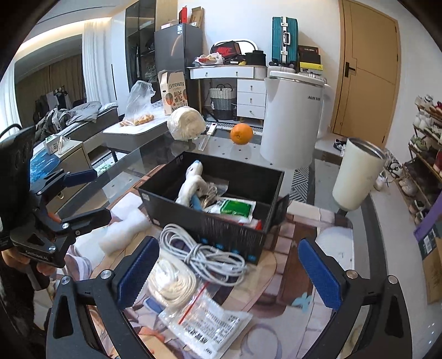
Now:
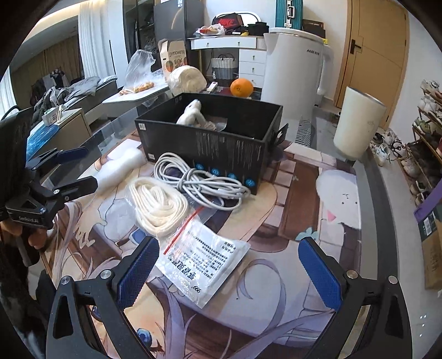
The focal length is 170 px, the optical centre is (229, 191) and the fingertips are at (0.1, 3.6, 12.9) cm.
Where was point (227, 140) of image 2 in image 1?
[231, 227]
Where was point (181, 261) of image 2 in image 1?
[193, 328]
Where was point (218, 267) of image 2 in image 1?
[226, 335]
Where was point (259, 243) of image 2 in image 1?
[260, 310]
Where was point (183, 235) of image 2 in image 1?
[194, 308]
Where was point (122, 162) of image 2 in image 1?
[128, 226]
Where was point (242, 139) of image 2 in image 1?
[245, 228]
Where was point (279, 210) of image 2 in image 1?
[278, 279]
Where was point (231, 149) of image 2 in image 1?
[235, 232]
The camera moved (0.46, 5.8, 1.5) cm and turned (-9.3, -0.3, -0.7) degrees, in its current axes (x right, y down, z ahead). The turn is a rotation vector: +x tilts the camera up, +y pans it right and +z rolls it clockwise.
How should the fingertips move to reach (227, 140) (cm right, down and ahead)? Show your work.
Same point in image 1: (231, 227)
Lens distortion: small
With the camera's turn undone = (231, 227) rotated by (9.3, 0.3, 0.7) degrees = (232, 199)
Shift in y = 199 − 140 = 59 px
Pixels from centre = 199 − 191 = 8 px
Depth = (focal length × move down − pixels from centre × move ahead) ÷ shift = (170 × 5.8 − 8 × 1.5) ÷ 59 = (986 − 12) ÷ 59 = 974 ÷ 59 = 16.5 cm
Right of the camera ≈ -0.2 cm
Down from the camera ≈ -5.1 cm
From the fingertips = (right, down, depth) − fingertips = (-0.2, -5.1, 16.5) − (0.1, 3.6, 12.9) = (-0.3, -8.7, 3.6) cm
Would the fingertips close on that exact spot? no
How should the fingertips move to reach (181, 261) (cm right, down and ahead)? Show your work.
Same point in image 1: (193, 328)
Lens distortion: too large to triangulate
Depth ≈ 13.5 cm
Right of the camera ≈ -4.2 cm
Down from the camera ≈ 6.1 cm
From the fingertips = (right, down, depth) − fingertips = (-4.2, 6.1, 13.5) − (0.1, 3.6, 12.9) = (-4.3, 2.5, 0.6) cm
Would the fingertips close on that exact spot? no
